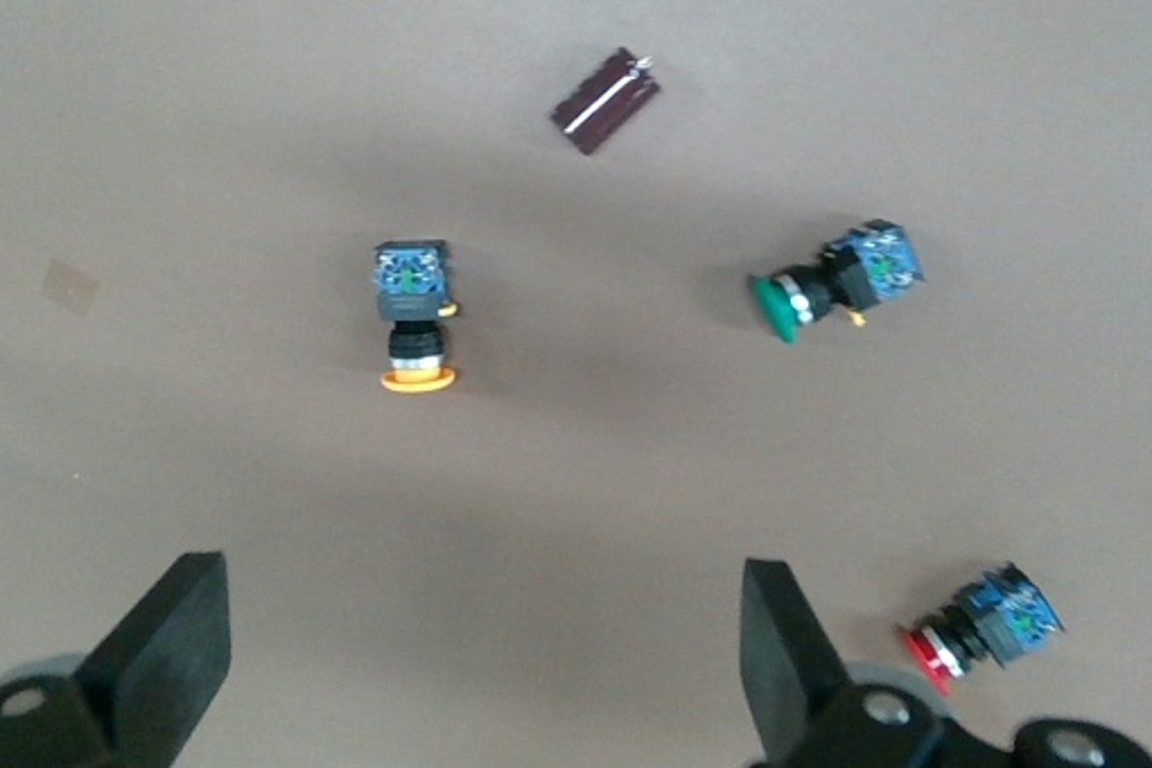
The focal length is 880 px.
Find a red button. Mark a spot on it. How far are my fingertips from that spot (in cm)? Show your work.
Where the fingertips would meet: at (492, 577), depth ≈ 16.4 cm
Red button: at (979, 624), depth ≈ 48.0 cm
Ahead = object depth − fingertip depth = 48.0 − 16.4 = 31.6 cm
Right of the fingertips ≈ 24.8 cm
Down from the fingertips ≈ 14.3 cm
Distance = √(ahead² + right² + down²) = √(31.6² + 24.8² + 14.3²) = 42.6 cm
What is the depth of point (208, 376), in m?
0.50
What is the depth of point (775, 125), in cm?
45.7
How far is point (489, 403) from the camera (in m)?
0.50
